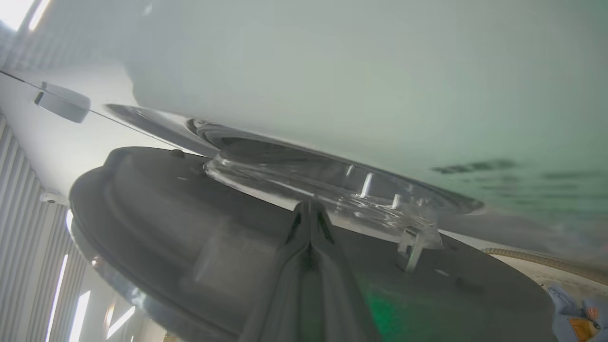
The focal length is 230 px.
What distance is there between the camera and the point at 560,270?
0.300 metres
